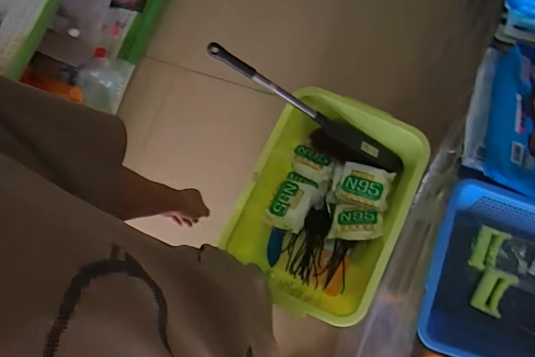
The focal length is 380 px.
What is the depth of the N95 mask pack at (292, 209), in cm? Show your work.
Opposite edges: (305, 182), (278, 228)
True size: about 15.1 cm
Size in pixels = sqrt((305 - 278)^2 + (228 - 182)^2) = 53 px
Distance from the camera = focal length * true size / size in pixels = 380 * 15.1 / 53 = 108.3 cm
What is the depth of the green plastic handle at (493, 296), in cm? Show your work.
Opposite edges: (503, 271), (482, 312)
True size: about 8.7 cm
Size in pixels = sqrt((503 - 482)^2 + (312 - 271)^2) = 46 px
Distance from the camera = focal length * true size / size in pixels = 380 * 8.7 / 46 = 71.9 cm
